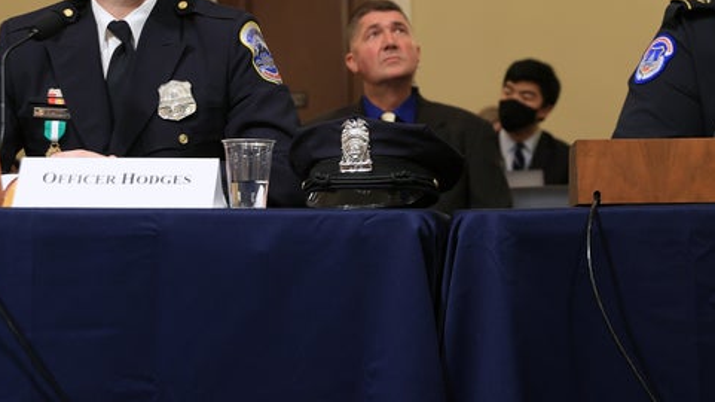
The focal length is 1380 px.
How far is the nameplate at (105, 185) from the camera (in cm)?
184.6
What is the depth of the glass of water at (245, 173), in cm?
195.8
